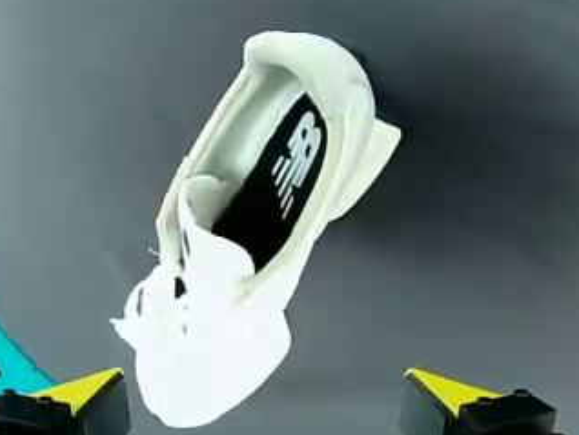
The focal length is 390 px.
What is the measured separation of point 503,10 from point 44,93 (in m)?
0.437

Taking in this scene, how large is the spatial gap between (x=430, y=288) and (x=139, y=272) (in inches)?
9.24

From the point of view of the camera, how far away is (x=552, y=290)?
0.220m

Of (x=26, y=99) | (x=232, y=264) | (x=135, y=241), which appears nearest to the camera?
(x=232, y=264)

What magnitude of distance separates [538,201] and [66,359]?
46.6 centimetres

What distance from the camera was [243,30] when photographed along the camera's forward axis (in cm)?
27.1

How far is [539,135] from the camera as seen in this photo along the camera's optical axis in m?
0.217

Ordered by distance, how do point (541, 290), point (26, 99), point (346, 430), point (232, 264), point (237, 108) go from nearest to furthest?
point (232, 264) < point (237, 108) < point (541, 290) < point (346, 430) < point (26, 99)

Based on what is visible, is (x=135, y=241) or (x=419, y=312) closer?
(x=419, y=312)

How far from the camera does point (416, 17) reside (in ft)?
0.770

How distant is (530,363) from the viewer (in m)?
0.225

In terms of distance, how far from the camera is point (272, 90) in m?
0.203

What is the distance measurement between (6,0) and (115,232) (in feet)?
1.342

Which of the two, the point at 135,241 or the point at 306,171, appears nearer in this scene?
the point at 306,171

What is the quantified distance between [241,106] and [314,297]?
0.465 feet

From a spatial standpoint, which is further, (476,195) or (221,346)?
(476,195)

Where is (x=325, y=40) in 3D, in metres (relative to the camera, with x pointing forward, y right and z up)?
(0.169, 0.018, 0.084)

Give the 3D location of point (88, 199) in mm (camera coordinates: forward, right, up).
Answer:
(325, -188, 18)

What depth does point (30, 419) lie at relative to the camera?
5.8 centimetres

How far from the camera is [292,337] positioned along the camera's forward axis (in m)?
0.275

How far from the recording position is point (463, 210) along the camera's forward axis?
0.775ft

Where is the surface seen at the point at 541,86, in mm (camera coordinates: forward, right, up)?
(213, 175, 91)
